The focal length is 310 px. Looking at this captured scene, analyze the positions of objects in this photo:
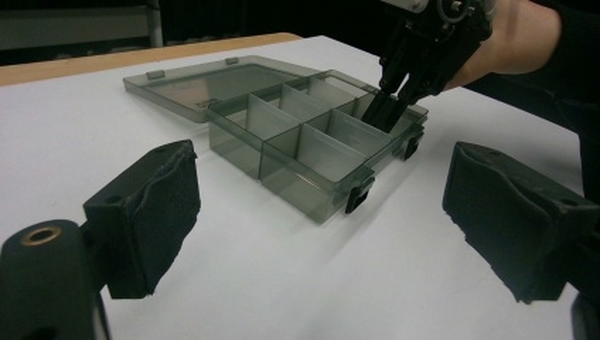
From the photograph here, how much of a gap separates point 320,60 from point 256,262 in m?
0.428

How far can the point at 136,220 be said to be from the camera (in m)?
0.067

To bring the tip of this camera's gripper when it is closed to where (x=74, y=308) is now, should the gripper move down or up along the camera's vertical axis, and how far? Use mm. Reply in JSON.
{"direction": "down", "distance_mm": 20}

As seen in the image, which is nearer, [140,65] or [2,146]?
[2,146]

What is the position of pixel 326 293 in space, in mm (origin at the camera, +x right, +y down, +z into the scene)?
(16, 75, 185)

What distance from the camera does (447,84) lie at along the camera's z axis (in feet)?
0.876

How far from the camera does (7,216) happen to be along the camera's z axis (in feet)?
0.609

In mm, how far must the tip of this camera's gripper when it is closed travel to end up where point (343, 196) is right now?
115

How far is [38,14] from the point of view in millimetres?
1243

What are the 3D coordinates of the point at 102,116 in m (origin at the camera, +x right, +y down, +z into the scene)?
(-0.185, -0.050, 0.285)

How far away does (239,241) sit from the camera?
20.4 cm

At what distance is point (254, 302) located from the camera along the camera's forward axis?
173 millimetres

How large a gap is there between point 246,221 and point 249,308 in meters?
0.064

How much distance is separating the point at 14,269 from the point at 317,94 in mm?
324

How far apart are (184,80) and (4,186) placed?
20.9 centimetres

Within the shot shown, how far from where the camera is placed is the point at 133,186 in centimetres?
7.1

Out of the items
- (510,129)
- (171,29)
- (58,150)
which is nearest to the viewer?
(58,150)

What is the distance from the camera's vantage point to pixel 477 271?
22.0cm

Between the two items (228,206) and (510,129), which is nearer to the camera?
(228,206)

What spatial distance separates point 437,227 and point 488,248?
7.27 inches

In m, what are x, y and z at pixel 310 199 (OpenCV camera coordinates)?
(0.008, 0.021, 0.224)

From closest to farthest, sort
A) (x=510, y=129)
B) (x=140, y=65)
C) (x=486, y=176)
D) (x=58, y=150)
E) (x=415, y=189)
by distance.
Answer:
(x=486, y=176) → (x=58, y=150) → (x=415, y=189) → (x=140, y=65) → (x=510, y=129)

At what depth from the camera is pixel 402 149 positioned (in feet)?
1.049

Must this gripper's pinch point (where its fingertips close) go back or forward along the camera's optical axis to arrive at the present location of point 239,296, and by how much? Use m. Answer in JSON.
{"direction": "forward", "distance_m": 0.062}

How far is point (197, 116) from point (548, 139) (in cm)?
48.1

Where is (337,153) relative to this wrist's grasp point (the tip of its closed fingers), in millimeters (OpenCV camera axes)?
(20, -15, 137)

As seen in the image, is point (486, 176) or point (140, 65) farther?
point (140, 65)
